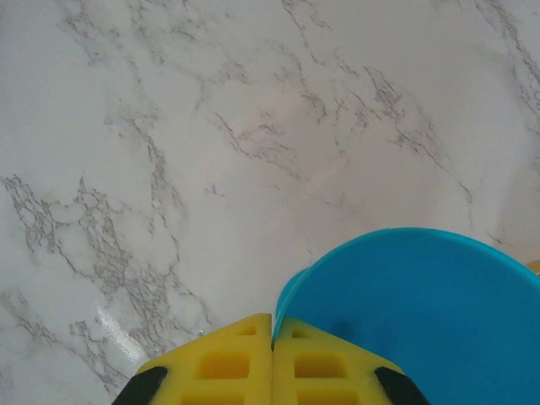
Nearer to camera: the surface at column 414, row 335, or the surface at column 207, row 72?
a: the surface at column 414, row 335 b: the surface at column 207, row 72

a

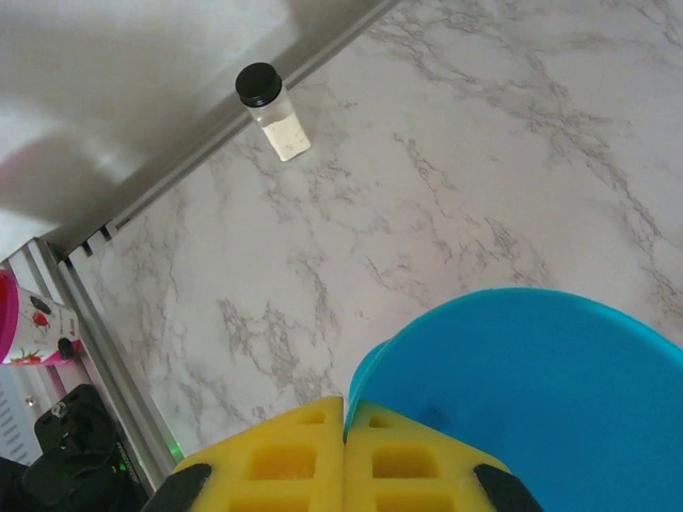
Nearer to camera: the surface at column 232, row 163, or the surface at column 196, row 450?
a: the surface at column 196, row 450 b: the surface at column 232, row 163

a

